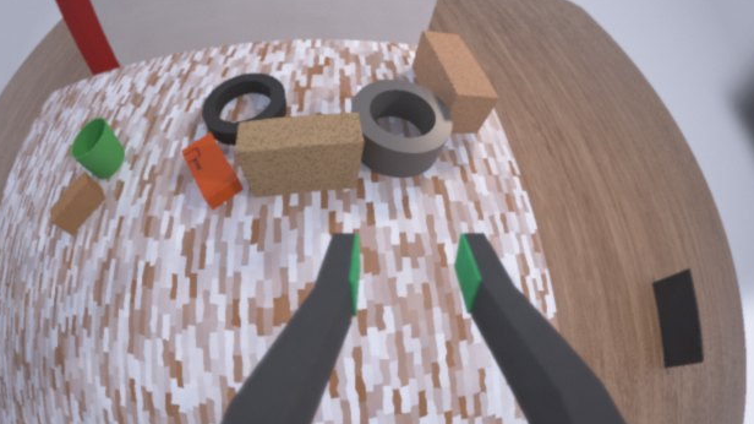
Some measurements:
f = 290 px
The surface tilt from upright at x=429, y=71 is 0 deg.
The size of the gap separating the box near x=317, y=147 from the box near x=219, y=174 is 13 mm.
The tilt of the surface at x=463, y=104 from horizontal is 90 deg.
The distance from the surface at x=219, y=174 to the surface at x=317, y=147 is 120 mm.
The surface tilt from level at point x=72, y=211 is 89 deg.
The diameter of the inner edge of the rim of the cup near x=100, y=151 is 61 mm.
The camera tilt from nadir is 27 deg.
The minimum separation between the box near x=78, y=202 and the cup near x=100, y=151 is 9 mm.
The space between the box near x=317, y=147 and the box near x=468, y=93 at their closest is 125 mm.
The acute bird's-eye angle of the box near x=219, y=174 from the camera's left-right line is 49 deg.
